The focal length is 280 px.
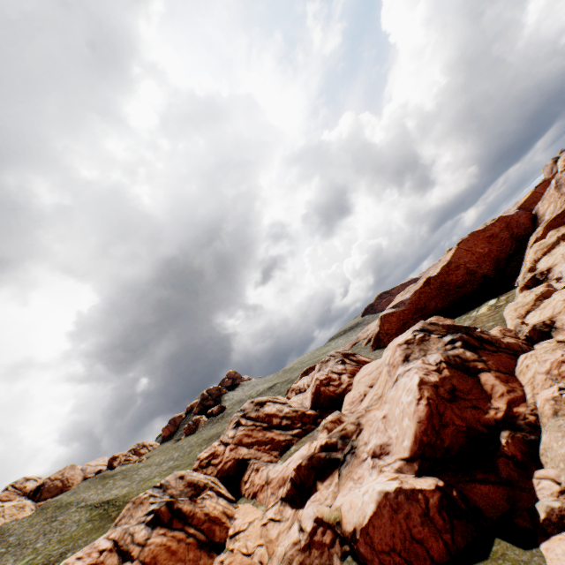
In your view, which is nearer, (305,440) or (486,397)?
(486,397)

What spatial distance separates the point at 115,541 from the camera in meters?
20.6

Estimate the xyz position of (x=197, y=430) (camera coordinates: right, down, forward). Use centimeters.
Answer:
(-2254, 3913, 7475)

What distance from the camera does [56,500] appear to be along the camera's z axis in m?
58.1

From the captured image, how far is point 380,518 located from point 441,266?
48.1 metres

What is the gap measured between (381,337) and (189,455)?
45.2 m

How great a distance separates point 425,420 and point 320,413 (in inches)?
961

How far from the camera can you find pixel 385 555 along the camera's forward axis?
1295 cm

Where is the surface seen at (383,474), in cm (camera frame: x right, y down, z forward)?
(582, 1106, 1627)

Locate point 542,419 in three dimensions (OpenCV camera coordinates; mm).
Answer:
(12784, 6750, 13891)

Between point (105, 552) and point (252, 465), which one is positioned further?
point (252, 465)

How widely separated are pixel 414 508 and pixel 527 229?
213 ft

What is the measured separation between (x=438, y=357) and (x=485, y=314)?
25.7m

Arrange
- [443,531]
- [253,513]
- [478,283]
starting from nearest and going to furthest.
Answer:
[443,531] → [253,513] → [478,283]

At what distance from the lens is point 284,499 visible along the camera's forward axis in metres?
22.1

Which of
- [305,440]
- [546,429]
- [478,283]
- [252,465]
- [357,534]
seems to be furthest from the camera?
[478,283]

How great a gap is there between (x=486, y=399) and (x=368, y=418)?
9.60 m

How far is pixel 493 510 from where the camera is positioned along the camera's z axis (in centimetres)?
1239

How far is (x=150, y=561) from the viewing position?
19422 millimetres

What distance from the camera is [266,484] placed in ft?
88.2

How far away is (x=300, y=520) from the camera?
1766 centimetres

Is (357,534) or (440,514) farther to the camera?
(357,534)

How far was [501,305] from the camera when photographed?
125 ft
